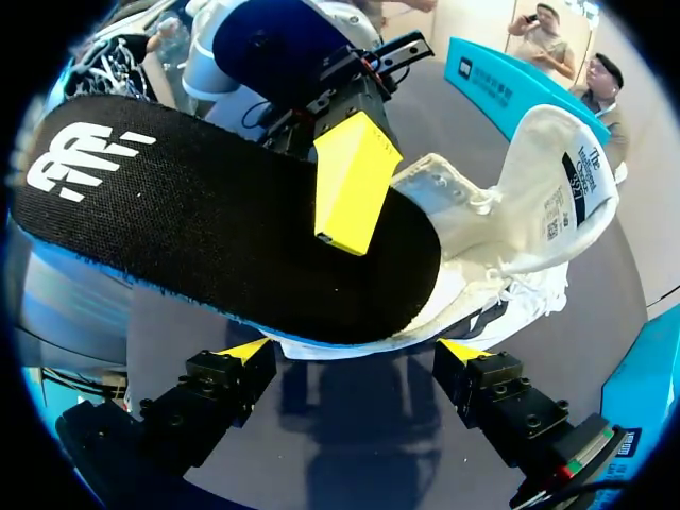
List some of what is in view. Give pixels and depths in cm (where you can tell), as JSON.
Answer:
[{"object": "shoe", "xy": [553, 203]}, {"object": "insole", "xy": [214, 235], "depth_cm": 5.1}]

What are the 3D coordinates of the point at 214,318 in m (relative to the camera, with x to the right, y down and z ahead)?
(-0.142, 0.057, 0.188)

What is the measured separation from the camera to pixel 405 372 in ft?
0.55

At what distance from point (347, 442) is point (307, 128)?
0.747ft

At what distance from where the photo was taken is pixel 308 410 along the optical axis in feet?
0.51

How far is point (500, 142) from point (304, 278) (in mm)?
417

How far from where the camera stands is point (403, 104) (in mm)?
338

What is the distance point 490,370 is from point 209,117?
0.65 meters

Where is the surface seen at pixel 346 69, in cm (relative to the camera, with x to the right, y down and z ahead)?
(-0.4, -8.9, 7.6)

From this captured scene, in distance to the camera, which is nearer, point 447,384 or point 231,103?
point 447,384

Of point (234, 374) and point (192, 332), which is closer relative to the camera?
point (234, 374)

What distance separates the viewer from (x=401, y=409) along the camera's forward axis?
153 mm

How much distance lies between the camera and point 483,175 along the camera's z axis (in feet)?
0.84

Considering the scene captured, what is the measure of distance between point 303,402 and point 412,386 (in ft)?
0.30

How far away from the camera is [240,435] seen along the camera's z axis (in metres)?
0.14

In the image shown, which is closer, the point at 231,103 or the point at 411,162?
the point at 411,162

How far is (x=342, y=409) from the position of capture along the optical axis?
0.507ft

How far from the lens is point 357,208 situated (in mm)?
61
